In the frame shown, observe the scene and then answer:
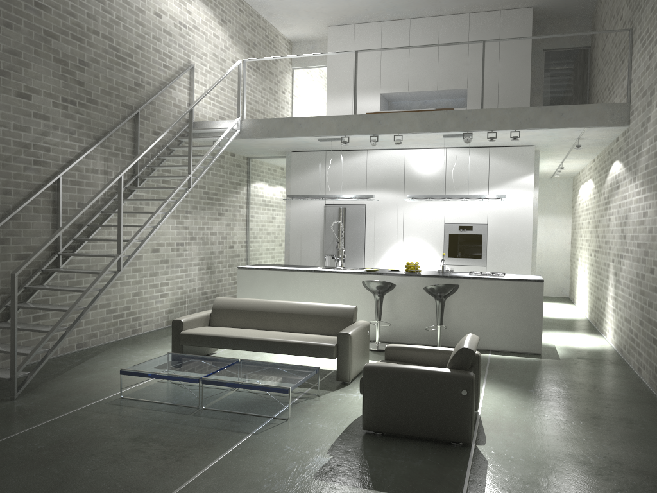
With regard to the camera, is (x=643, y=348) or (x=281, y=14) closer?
(x=643, y=348)

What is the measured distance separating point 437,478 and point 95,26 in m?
6.65

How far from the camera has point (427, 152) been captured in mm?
9663

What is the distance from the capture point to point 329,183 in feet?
33.5

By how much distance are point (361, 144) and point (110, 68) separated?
156 inches

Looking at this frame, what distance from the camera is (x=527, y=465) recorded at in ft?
12.7

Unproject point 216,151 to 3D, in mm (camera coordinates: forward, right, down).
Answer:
(10212, -2009, -1710)

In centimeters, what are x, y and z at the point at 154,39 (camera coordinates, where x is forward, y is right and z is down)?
(837, -256, -305)

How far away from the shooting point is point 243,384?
4.77 metres

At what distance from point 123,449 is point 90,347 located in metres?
3.62

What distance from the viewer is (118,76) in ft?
25.1

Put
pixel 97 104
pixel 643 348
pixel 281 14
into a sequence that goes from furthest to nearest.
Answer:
pixel 281 14 > pixel 97 104 > pixel 643 348

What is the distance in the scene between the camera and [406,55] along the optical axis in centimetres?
1187

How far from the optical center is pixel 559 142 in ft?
29.1

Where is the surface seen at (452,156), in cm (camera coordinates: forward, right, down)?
(954, 208, -151)

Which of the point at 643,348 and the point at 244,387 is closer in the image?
the point at 244,387

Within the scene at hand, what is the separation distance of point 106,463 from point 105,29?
18.9 feet

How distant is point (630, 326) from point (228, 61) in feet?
26.0

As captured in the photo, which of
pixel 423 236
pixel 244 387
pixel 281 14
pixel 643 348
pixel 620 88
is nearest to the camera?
pixel 244 387

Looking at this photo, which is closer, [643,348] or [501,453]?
[501,453]

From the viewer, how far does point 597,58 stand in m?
10.6

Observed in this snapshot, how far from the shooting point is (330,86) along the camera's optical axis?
12386 millimetres

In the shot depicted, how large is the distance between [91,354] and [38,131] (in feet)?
8.78
